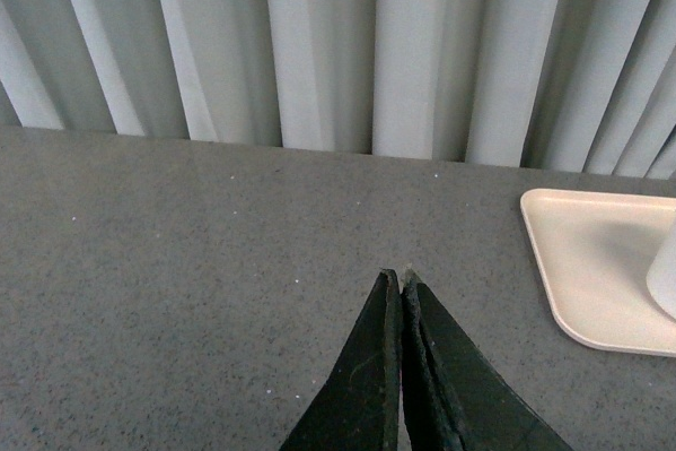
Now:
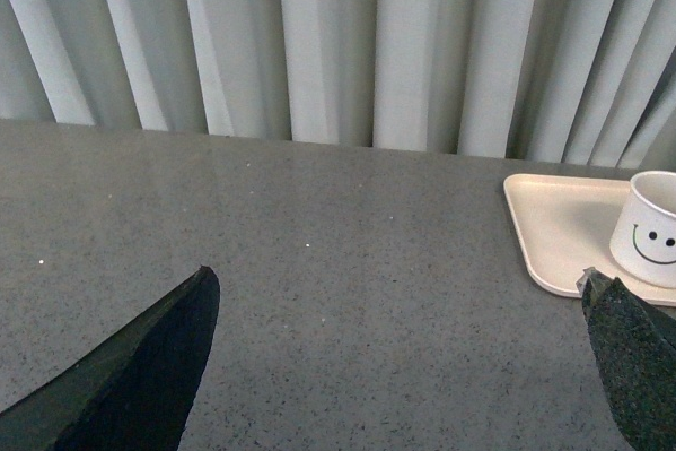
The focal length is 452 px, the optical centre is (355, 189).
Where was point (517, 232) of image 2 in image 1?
[538, 263]
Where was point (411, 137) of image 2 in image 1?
[415, 142]
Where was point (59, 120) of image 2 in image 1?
[24, 124]
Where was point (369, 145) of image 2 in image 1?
[368, 151]
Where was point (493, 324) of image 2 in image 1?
[516, 388]
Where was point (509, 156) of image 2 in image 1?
[525, 164]
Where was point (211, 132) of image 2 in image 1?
[192, 138]
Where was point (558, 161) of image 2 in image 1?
[579, 170]
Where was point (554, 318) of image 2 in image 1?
[587, 378]
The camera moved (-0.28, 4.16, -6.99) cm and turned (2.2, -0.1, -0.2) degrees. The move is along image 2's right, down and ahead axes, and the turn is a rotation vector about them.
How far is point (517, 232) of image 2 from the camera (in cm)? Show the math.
Same point in image 1: (538, 263)
Lens distortion: small
Without the rotation = (538, 263) rotated by (-2.2, 0.1, 0.2) degrees = (540, 282)
Shift in y = 282 − 232 = 50 px
Pixels from centre = 282 − 189 = 93 px
Depth = (focal length × move down − pixels from centre × move ahead) / shift = (452 × 4.16 − 93 × (-6.99)) / 50 = (1880.32 − (-650.07)) / 50 = 2530.39 / 50 = 50.6 cm
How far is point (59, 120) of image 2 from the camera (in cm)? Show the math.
Same point in image 1: (24, 124)
Lens distortion: small
Without the rotation = (24, 124) rotated by (-2.2, 0.1, 0.2) degrees = (27, 141)
Shift in x = 27 − 59 = -32 px
Pixels from centre = 27 − 355 = -328 px
Depth = (focal length × move right − pixels from centre × move ahead) / shift = (452 × (-0.28) − (-328) × (-6.99)) / (-32) = (-126.56 − 2292.72) / (-32) = -2419.28 / (-32) = 75.6 cm
